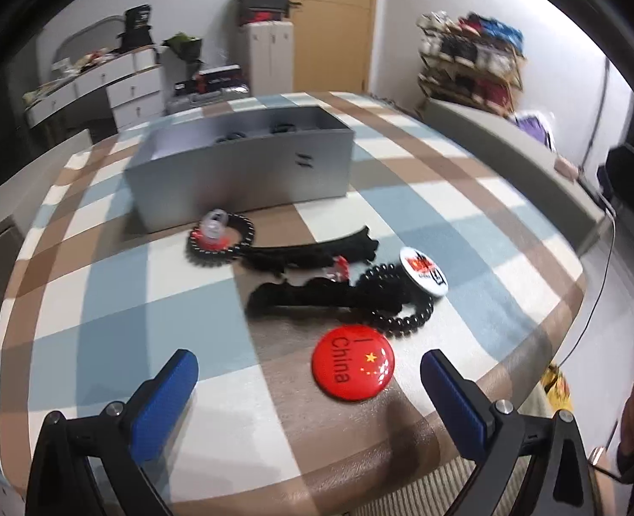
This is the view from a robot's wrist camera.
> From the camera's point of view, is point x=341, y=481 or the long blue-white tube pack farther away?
No long blue-white tube pack in view, so I can't say.
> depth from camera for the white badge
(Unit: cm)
approximately 16.0 cm
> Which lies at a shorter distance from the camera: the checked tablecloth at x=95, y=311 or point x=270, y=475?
point x=270, y=475
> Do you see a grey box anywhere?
yep
